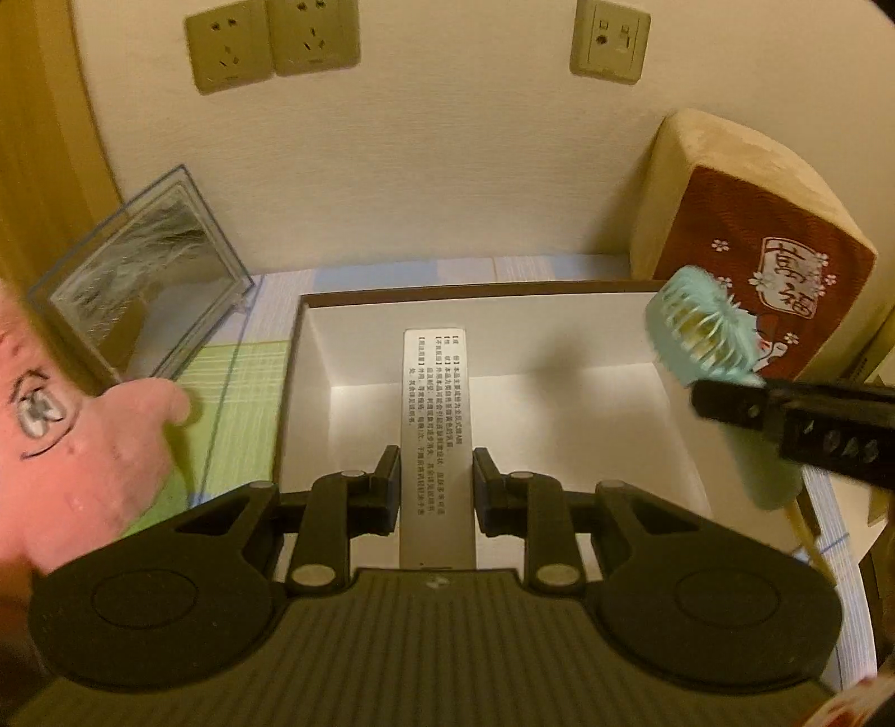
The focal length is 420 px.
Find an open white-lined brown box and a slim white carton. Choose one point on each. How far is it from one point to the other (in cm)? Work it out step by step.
Open white-lined brown box: at (587, 347), depth ≈ 37.1 cm
Slim white carton: at (438, 413), depth ≈ 13.9 cm
Offset across the image ≈ 14.2 cm
Depth offset = 37.1 − 13.9 = 23.2 cm
Straight-line distance = √(offset across the image² + depth offset²) = √(14.2² + 23.2²) = 27.2 cm
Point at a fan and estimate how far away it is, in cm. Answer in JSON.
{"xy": [698, 335], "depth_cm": 15.8}
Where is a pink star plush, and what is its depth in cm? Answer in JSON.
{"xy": [84, 442], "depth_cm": 19.6}
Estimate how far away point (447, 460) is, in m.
0.130
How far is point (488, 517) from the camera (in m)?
0.096
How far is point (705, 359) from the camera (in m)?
0.156
